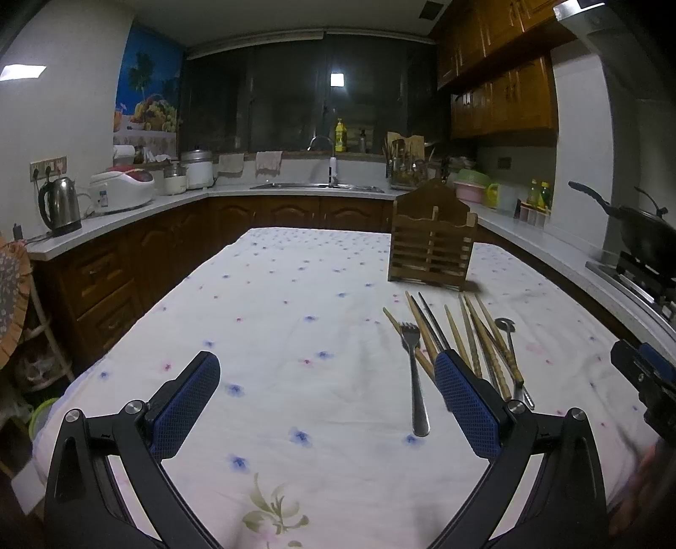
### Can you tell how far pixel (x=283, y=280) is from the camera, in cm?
roughly 42.6 centimetres

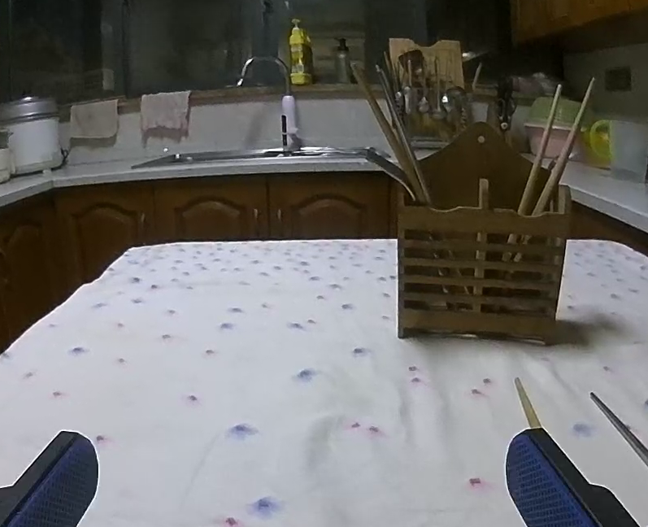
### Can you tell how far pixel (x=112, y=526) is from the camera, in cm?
roughly 20.9 centimetres

